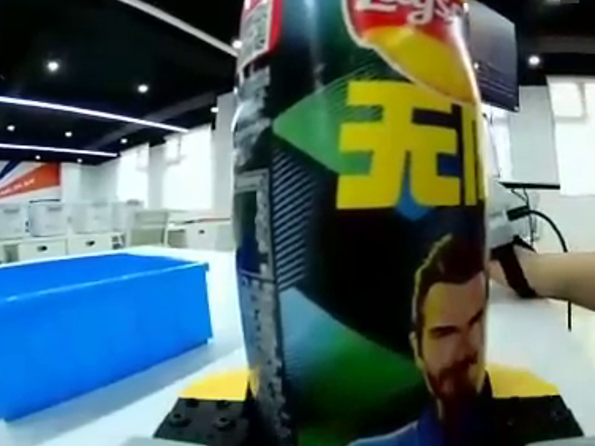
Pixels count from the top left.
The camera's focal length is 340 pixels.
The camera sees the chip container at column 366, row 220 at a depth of 2.2 inches.
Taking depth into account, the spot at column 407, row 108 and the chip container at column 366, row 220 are 0.8 inches apart.
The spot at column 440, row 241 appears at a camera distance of 2.2 inches.
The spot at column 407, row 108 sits 2.2 inches from the camera.
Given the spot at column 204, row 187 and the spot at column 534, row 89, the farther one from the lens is the spot at column 204, row 187.
